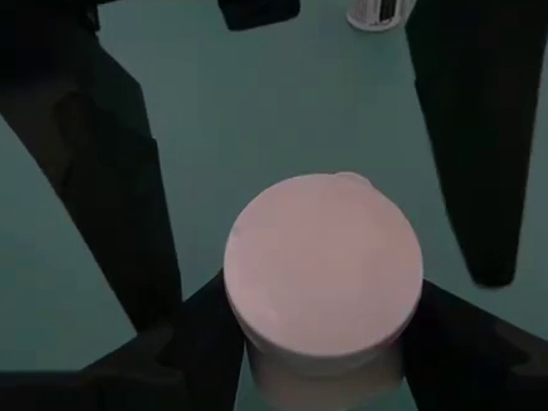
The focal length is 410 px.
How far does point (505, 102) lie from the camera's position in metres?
0.072

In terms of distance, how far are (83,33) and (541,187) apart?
0.188 m

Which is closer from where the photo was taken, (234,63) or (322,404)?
(322,404)

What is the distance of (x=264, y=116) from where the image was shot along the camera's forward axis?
221mm

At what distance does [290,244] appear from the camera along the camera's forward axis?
0.081 m

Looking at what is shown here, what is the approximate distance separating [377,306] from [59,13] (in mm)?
77

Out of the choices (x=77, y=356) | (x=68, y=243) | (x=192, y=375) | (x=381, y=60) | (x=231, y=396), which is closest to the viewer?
(x=192, y=375)

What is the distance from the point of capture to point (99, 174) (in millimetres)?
76

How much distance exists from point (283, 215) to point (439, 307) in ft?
0.117

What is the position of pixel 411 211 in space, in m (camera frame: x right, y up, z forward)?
(0.062, -0.003, 0.181)

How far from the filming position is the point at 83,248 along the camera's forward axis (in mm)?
193

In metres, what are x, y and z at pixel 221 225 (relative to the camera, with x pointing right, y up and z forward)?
(-0.024, -0.009, 0.189)

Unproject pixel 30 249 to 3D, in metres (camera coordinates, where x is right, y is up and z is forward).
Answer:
(-0.117, -0.021, 0.196)

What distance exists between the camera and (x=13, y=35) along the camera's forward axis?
71 millimetres

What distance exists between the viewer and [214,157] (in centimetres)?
21.1

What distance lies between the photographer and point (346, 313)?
0.241 ft

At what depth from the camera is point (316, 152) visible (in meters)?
0.204

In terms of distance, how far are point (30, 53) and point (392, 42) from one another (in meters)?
0.212

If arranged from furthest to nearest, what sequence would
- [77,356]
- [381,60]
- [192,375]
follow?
[381,60] > [77,356] > [192,375]

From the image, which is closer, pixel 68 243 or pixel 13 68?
pixel 13 68

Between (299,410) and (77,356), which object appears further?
(77,356)
